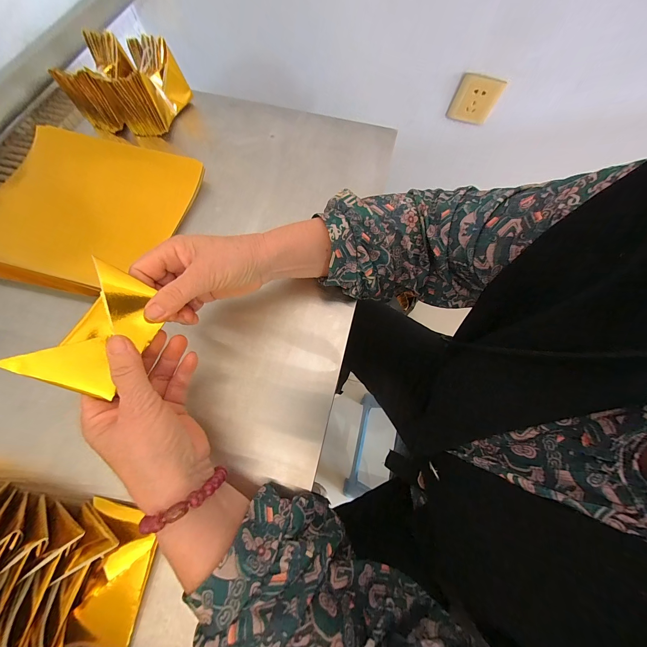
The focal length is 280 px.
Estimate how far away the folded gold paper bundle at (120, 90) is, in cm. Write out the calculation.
Endpoints: (55, 81), (186, 81)
Actual size ~ 19.8 cm
Size in pixels = 186 - 55 = 131 px
Depth = focal length * actual size / size in pixels = 280 * 19.8 / 131 = 42.3 cm
